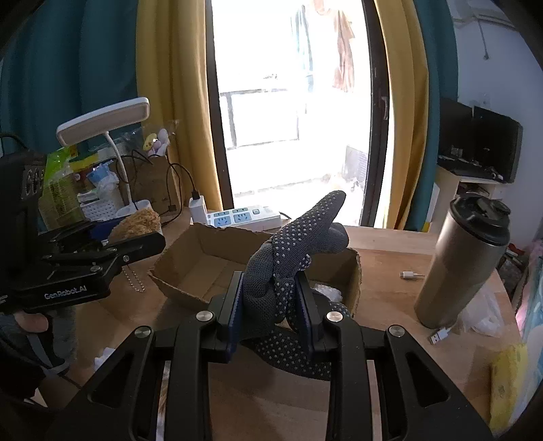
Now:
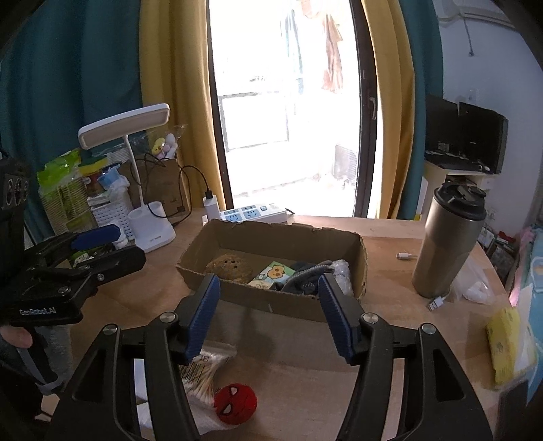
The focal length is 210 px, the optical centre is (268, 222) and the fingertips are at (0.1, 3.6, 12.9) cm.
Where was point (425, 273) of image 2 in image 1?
[431, 299]
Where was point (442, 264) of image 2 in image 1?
[452, 291]
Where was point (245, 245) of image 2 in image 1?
[228, 253]
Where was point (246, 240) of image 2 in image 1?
[230, 247]
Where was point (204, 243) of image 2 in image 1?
[183, 248]
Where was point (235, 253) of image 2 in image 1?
[218, 261]
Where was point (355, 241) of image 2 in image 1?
[351, 258]
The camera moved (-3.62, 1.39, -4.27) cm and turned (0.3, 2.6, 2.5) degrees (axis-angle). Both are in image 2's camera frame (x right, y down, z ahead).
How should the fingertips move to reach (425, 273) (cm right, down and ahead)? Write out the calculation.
In image 1: (431, 299)
Lens distortion: too large to triangulate
Depth by eye ~ 23.6 cm
Right of the camera ~ 23.0 cm
Down from the camera ~ 7.6 cm
From the fingertips = (right, down, depth) - fingertips = (23.0, 7.6, 23.6) - (0.1, 3.6, 12.9) = (22.9, 4.0, 10.7) cm
Is that point where the fingertips would close? no
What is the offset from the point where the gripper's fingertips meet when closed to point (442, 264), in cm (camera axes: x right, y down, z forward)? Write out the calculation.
In image 1: (452, 291)
Lens distortion: too large to triangulate
Depth by eye ~ 20.6 cm
Right of the camera ~ 23.5 cm
Down from the camera ~ 5.7 cm
From the fingertips = (right, down, depth) - fingertips = (23.5, 5.7, 20.6) - (0.1, 3.6, 12.9) = (23.4, 2.1, 7.7) cm
Is that point where the fingertips would close? no
